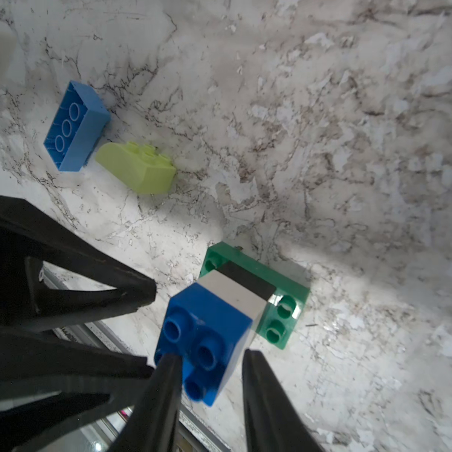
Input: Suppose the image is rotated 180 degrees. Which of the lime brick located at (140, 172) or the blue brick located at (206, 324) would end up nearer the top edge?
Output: The blue brick.
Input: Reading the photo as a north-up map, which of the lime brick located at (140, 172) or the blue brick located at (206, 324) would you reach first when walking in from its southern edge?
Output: The blue brick.
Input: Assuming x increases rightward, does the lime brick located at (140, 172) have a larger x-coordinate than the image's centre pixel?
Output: No.
